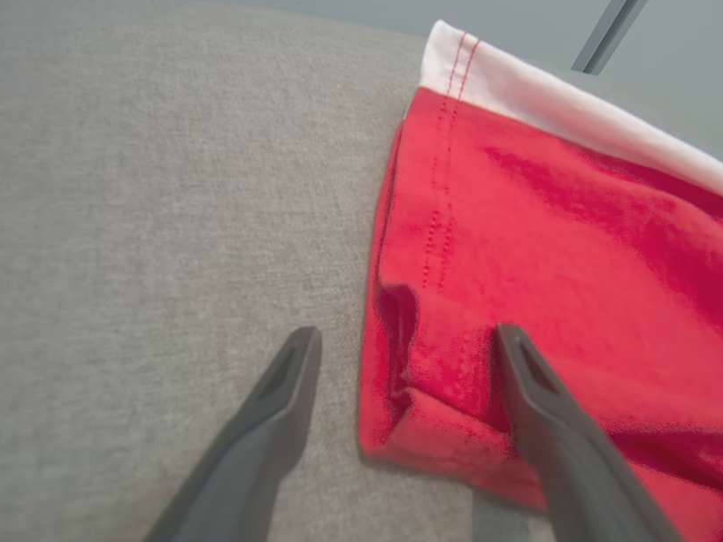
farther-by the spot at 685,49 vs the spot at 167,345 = 55.1 centimeters
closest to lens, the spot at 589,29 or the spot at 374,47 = the spot at 374,47
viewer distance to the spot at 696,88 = 72.4 centimeters
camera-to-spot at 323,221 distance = 13.7 centimeters
